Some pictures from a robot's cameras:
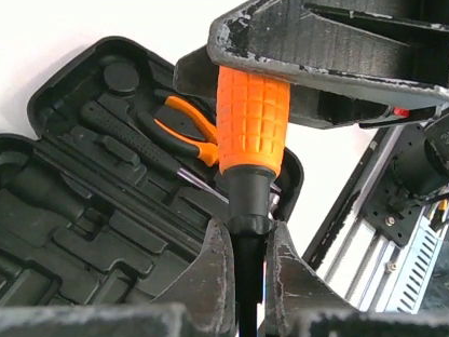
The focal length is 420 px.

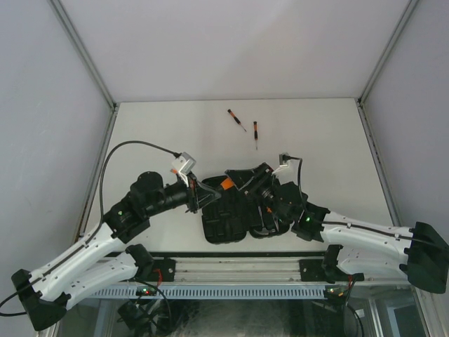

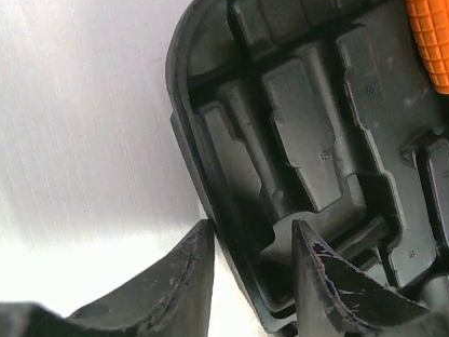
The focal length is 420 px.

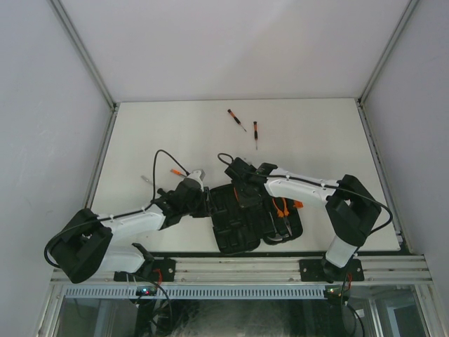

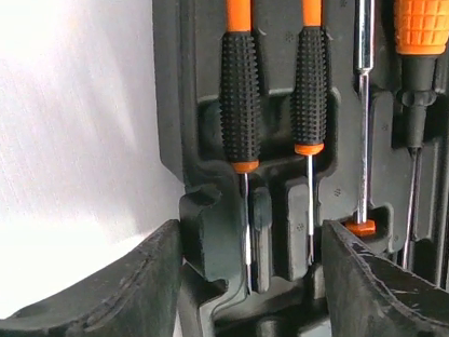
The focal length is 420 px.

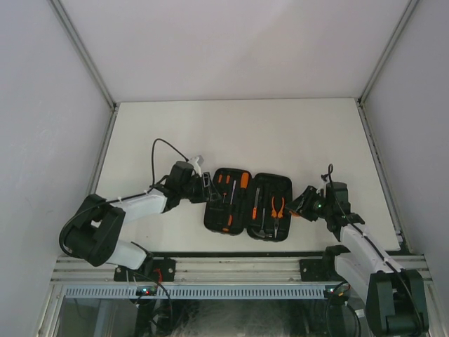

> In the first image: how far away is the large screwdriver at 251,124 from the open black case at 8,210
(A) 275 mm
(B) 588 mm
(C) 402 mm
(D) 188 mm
A
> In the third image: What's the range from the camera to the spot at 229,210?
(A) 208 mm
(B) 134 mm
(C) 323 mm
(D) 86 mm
B
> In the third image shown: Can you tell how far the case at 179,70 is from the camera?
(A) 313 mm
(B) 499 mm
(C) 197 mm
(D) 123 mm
D
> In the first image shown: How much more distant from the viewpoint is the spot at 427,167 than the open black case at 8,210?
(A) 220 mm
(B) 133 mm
B
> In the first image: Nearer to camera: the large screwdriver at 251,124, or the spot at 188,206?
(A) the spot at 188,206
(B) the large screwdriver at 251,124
B
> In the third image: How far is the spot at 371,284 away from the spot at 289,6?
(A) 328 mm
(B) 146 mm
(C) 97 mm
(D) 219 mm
C
